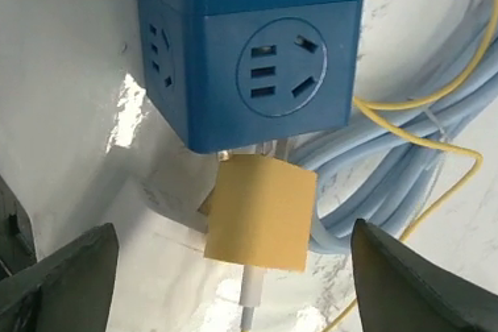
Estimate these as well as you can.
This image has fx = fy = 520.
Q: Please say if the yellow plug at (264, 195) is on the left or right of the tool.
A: right
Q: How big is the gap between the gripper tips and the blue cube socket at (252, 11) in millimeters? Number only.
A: 64
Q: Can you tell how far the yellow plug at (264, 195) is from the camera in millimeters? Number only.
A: 198
